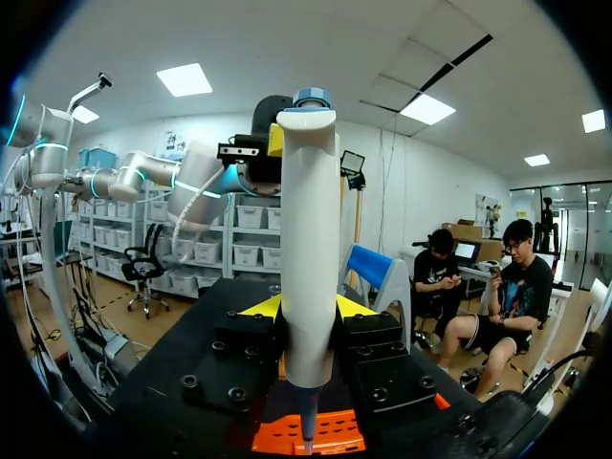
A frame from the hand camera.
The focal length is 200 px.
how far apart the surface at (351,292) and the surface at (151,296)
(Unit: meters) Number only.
2.28
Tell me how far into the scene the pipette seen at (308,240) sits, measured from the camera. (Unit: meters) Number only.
0.08
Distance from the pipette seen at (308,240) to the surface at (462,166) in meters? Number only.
4.51
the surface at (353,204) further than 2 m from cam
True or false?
True.
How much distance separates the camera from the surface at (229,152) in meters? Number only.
0.19
